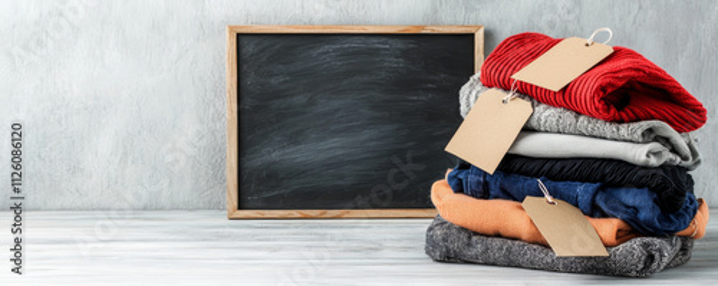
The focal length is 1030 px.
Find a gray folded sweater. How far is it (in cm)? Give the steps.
Position in the image: (546, 259)
Edges: (425, 247), (689, 259)
Size in pixels = √((689 - 425)² + (259 - 247)²) = 264 px
Real size ≈ 31.3 cm
Distance from the camera = focal length · real size / size in pixels = 1030 · 31.3 / 264 = 122.1 cm
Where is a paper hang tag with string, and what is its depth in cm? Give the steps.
Position in the image: (565, 62)
Edges: (513, 78), (612, 35)
Size in pixels = √((612 - 513)² + (78 - 35)²) = 108 px
Real size ≈ 12.9 cm
Distance from the camera = focal length · real size / size in pixels = 1030 · 12.9 / 108 = 123.0 cm
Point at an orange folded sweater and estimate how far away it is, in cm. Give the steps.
Position in the image: (523, 223)
Edges: (437, 209), (704, 234)
Size in pixels = √((704 - 437)² + (234 - 209)²) = 268 px
Real size ≈ 32.2 cm
Distance from the camera = focal length · real size / size in pixels = 1030 · 32.2 / 268 = 123.8 cm
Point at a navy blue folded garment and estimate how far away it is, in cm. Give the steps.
Position in the image: (579, 197)
Edges: (447, 177), (691, 217)
Size in pixels = √((691 - 447)² + (217 - 177)²) = 247 px
Real size ≈ 28.5 cm
Distance from the camera = focal length · real size / size in pixels = 1030 · 28.5 / 247 = 118.8 cm
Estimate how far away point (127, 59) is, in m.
1.681
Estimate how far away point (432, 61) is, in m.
1.654
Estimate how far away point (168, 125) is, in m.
1.694
